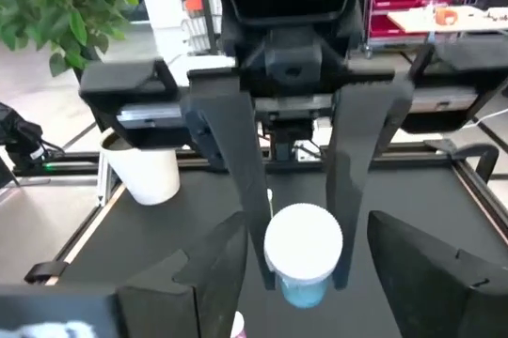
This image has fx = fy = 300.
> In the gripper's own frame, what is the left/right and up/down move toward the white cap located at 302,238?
0.1 inches to the left and 0.2 inches down
